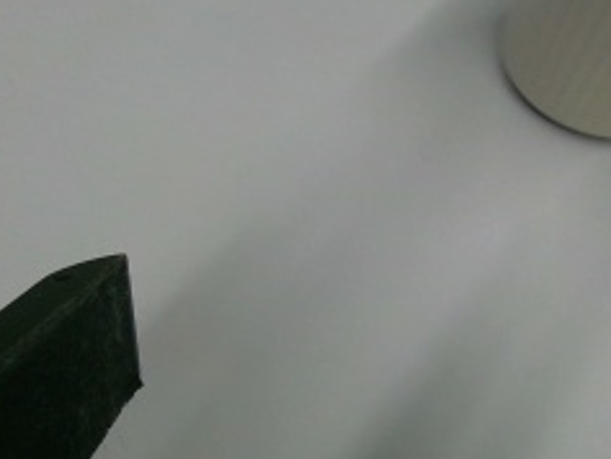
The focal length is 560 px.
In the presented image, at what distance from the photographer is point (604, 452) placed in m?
0.164

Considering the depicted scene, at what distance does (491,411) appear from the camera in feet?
0.563

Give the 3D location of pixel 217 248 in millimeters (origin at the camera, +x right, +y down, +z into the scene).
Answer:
(-31, 7, 202)

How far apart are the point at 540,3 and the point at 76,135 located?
0.183m

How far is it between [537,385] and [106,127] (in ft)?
0.613

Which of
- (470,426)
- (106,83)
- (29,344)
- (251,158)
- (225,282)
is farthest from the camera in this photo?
(106,83)

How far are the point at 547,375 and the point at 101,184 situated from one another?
0.173 metres

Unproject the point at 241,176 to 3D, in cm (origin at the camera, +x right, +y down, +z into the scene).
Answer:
(-2.4, -2.0, 21.7)

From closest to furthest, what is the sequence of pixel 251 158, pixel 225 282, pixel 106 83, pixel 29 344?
pixel 29 344 → pixel 225 282 → pixel 251 158 → pixel 106 83

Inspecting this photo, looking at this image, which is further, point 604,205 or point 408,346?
point 604,205

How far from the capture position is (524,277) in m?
0.193

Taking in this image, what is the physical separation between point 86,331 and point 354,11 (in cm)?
22.3

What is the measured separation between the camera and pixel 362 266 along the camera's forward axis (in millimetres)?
197

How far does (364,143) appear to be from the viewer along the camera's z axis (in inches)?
8.77

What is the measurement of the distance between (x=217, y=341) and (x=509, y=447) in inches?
3.85

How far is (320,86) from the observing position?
0.238 meters

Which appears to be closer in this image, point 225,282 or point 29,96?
point 225,282

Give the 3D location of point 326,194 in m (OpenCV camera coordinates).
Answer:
(0.008, -0.013, 0.212)

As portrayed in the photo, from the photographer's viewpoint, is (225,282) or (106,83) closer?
(225,282)

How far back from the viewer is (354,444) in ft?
0.552

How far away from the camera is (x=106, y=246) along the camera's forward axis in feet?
0.668

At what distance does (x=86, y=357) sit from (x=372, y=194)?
0.150 metres

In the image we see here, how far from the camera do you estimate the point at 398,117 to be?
22.9cm
